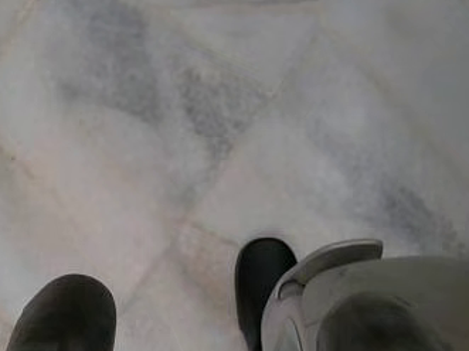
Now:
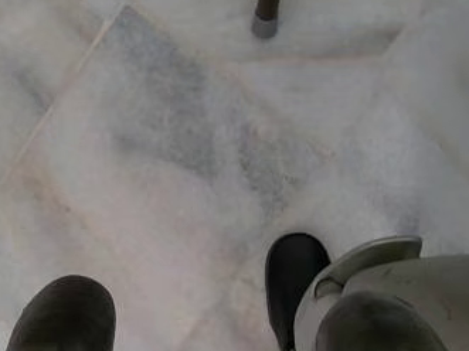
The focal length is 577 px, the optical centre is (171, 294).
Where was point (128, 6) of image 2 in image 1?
out of view
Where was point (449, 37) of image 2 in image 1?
out of view
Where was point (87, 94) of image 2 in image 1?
[30, 42]
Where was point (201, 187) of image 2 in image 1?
[147, 133]
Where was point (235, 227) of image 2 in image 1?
[182, 171]
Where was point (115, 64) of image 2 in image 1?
[57, 12]
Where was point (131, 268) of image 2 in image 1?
[78, 216]
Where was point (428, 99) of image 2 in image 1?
[363, 42]
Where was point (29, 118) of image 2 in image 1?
out of view
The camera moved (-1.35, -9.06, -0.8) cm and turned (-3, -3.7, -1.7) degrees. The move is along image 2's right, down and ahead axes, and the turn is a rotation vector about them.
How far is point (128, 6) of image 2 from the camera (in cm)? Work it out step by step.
Match in image 1: out of view, so can't triangulate
Depth by eye: about 60.2 cm
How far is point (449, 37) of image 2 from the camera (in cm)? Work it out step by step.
Match in image 1: out of view, so can't triangulate
Depth by eye: about 56.9 cm
